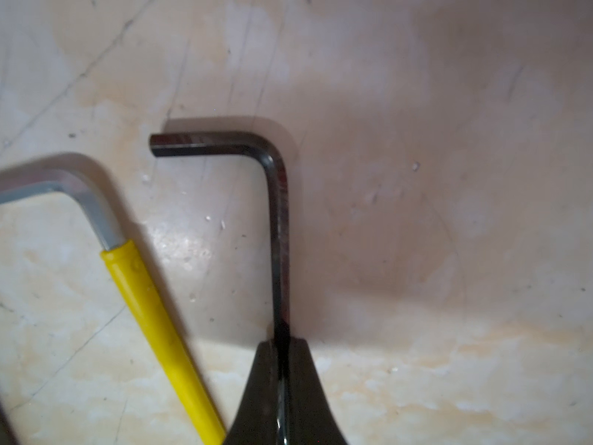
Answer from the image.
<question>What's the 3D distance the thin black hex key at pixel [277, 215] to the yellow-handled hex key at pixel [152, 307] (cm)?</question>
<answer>5.3 cm</answer>
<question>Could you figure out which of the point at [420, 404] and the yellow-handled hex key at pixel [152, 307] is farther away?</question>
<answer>The point at [420, 404], by depth.</answer>
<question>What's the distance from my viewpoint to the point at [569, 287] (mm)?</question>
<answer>Depth: 104 mm.</answer>
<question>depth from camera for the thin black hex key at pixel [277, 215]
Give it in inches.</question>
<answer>Somewhere near 3.1 in.</answer>
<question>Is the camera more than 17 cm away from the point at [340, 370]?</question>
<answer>No</answer>
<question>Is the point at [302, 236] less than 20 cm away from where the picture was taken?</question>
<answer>Yes</answer>
